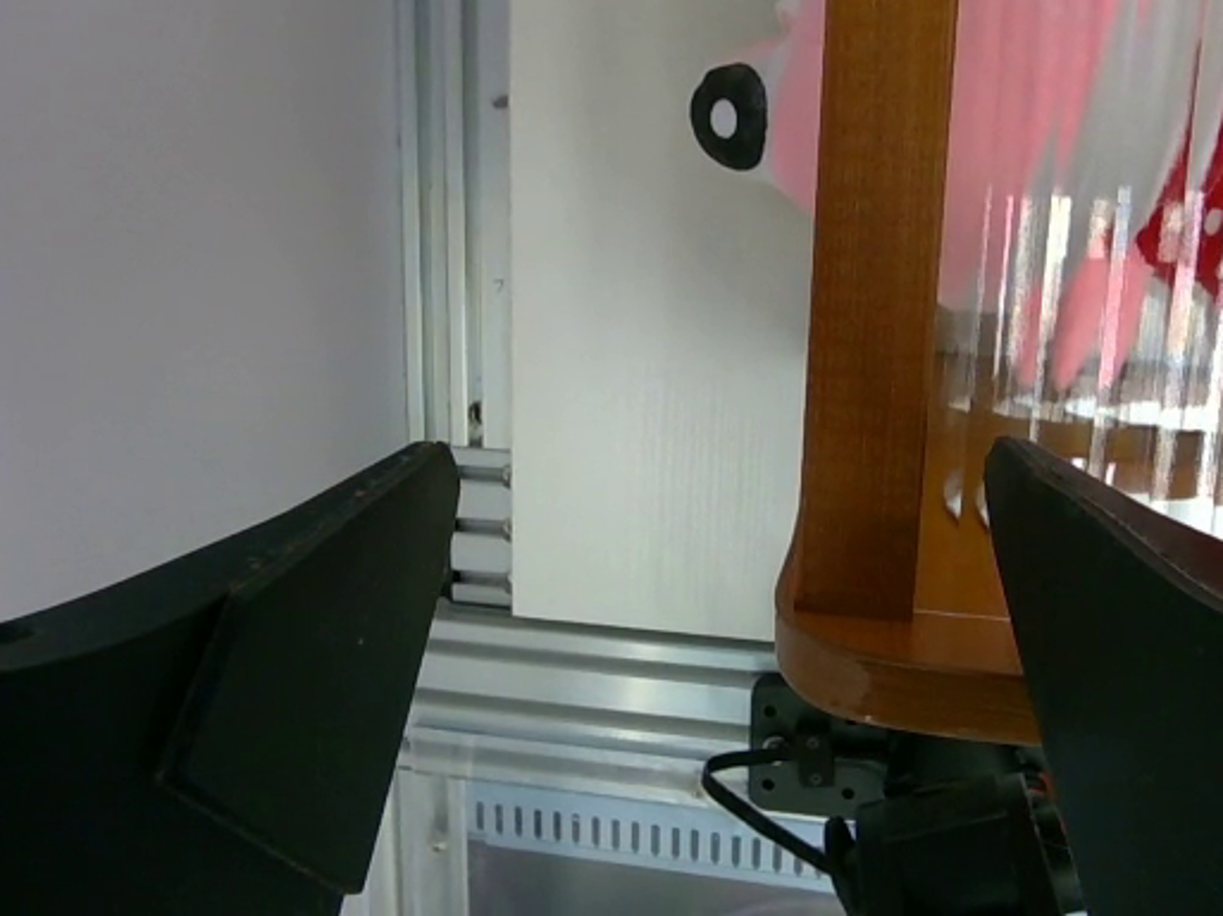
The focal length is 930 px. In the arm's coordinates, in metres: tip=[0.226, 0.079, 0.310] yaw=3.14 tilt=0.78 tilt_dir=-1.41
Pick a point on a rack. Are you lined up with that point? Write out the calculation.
Rack: pixel (888, 201)
Where the gripper would land if lowered straight down: (826, 321)
Offset right in the image: about 0.027 m
Offset up in the image: about 0.041 m
Image right, in the arm's axes = (cos(yaw), sin(yaw)) = (cos(3.14), sin(3.14)) = (-1.000, 0.002)
Image up, in the arm's axes = (-sin(yaw), cos(yaw)) = (-0.002, -1.000)
Move = offset right * image right + offset up * image up = 0.027 * (-1.000, 0.002) + 0.041 * (-0.002, -1.000) = (-0.027, -0.041) m
Goal = tip + move = (0.226, 0.079) + (-0.027, -0.041) = (0.199, 0.038) m
Length of the move = sqrt((-0.027)^2 + (-0.041)^2) = 0.049 m
Lined up (within 0.02 m)? 0.049 >= 0.02, so no
